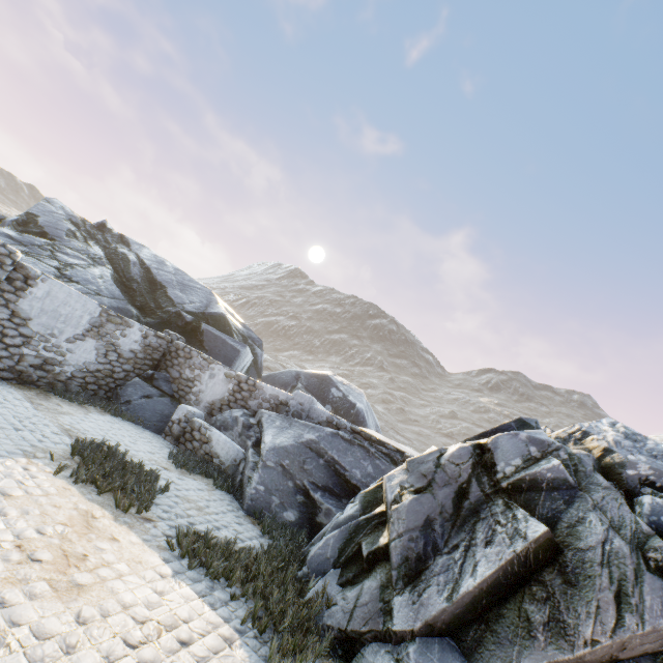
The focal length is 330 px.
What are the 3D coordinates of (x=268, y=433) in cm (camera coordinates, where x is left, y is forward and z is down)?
(178, 941, 290)

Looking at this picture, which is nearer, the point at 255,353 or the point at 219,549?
the point at 219,549

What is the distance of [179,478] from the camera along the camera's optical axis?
816 centimetres

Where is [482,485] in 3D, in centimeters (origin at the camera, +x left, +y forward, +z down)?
(-248, 545, 253)

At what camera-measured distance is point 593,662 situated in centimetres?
357

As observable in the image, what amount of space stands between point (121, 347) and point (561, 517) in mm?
12774

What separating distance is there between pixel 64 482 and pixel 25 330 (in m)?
5.84

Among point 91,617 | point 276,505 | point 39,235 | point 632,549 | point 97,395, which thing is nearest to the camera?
point 91,617

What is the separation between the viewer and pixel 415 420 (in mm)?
56125

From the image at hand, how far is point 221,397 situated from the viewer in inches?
463

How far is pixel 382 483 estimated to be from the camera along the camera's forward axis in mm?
7098

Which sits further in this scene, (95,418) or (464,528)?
(95,418)

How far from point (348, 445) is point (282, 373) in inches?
536

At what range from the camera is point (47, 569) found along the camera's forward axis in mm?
3721

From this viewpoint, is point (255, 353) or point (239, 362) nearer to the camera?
point (239, 362)

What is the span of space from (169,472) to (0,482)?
12.1 feet

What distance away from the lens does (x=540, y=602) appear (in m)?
3.98

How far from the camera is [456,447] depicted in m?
5.93

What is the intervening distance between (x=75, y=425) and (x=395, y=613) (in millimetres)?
8372

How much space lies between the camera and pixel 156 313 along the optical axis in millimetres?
15750

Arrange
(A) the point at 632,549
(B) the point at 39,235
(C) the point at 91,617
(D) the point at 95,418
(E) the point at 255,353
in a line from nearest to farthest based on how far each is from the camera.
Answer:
1. (C) the point at 91,617
2. (A) the point at 632,549
3. (D) the point at 95,418
4. (B) the point at 39,235
5. (E) the point at 255,353

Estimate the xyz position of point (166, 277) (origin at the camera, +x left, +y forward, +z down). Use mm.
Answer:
(8941, 17938, -2943)

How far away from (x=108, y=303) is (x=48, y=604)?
12076mm
